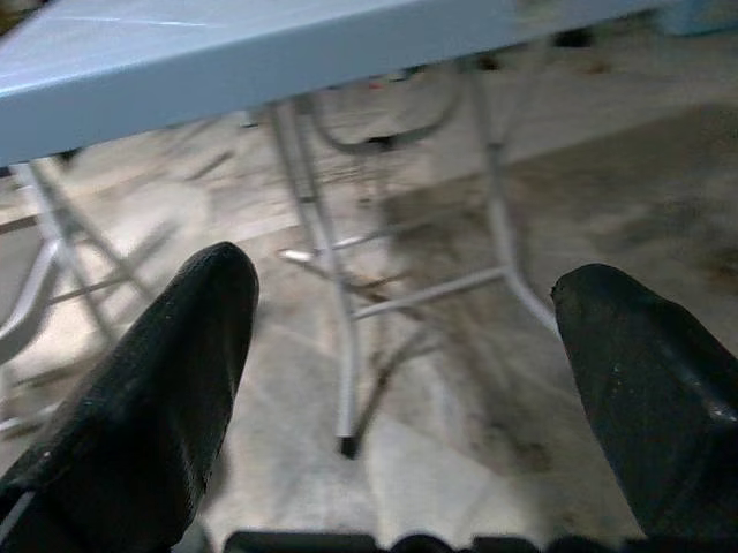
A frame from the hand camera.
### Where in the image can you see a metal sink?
metal sink not visible

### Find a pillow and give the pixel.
no pillow visible

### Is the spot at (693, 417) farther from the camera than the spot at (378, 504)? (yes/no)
no

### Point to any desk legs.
(347, 346)

